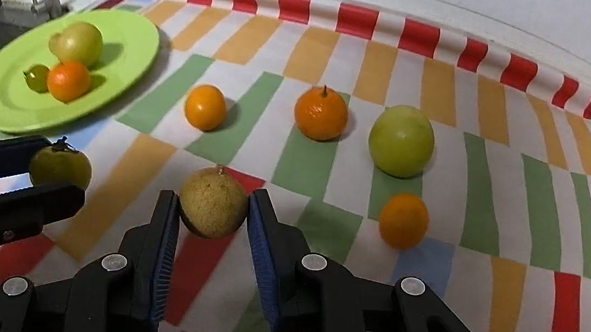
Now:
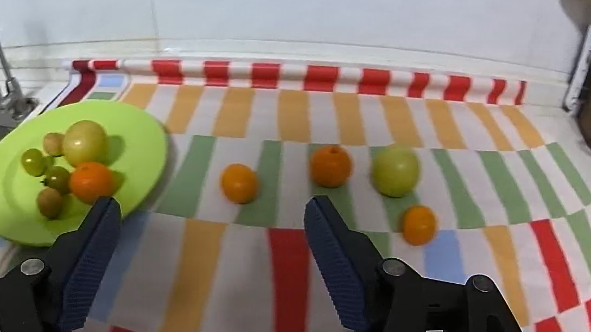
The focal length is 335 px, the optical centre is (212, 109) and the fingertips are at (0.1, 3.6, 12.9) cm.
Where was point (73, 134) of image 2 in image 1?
[67, 33]
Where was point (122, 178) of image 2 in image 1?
[102, 82]
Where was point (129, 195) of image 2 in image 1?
[95, 97]
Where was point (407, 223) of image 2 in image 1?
[386, 212]
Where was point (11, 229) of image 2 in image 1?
out of view
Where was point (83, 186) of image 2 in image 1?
[56, 82]
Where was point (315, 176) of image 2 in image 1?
[296, 118]
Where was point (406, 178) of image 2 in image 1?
[405, 153]
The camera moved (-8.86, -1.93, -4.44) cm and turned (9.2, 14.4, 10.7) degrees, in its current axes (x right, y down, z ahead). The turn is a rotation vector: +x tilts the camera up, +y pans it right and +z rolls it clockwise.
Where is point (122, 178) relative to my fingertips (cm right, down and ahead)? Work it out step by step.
In image 1: (102, 82)
Lens distortion: small
Without the rotation = (102, 82) rotated by (-9.2, -14.4, -10.7) degrees = (-1, 168)
Shift in x = -1 − 122 = -123 px
Pixels from centre = -1 − 212 = -213 px
Depth = (focal length × move right − pixels from centre × move ahead) / shift = (335 × (-8.86) − (-213) × (-4.44)) / (-123) = (-2968.1 − 945.72) / (-123) = -3913.82 / (-123) = 31.8 cm
Right of the camera ≈ -8.9 cm
Down from the camera ≈ 6.8 cm
Offset = (right, down, depth) − fingertips = (-8.9, 6.8, 31.8) − (0.1, 3.6, 12.9) = (-9.0, 3.2, 18.9) cm
Between the fingers? no
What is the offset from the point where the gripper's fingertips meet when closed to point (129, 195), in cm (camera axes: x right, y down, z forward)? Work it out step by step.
In image 1: (95, 97)
Lens distortion: small
Without the rotation = (95, 97) rotated by (-9.2, -14.4, -10.7) degrees = (-8, 187)
Shift in x = -8 − 129 = -137 px
Pixels from centre = -8 − 212 = -220 px
Depth = (focal length × move right − pixels from centre × move ahead) / shift = (335 × (-8.86) − (-220) × (-4.44)) / (-137) = (-2968.1 − 976.8) / (-137) = -3944.9 / (-137) = 28.8 cm
Right of the camera ≈ -7.5 cm
Down from the camera ≈ 7.7 cm
Offset = (right, down, depth) − fingertips = (-7.5, 7.7, 28.8) − (0.1, 3.6, 12.9) = (-7.6, 4.1, 15.9) cm
Between the fingers? no
